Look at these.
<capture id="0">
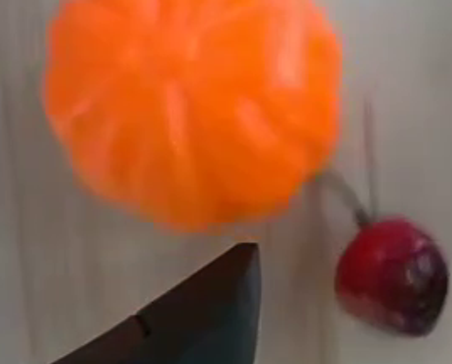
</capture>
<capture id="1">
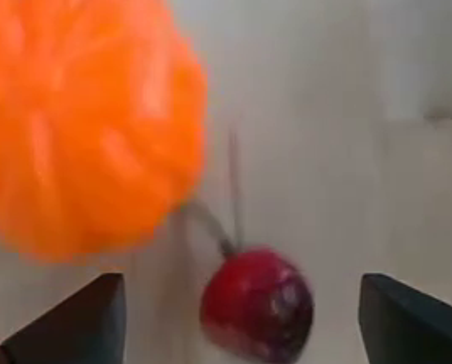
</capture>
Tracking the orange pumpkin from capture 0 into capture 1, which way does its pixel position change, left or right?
left
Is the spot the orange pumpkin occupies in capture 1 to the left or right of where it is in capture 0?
left
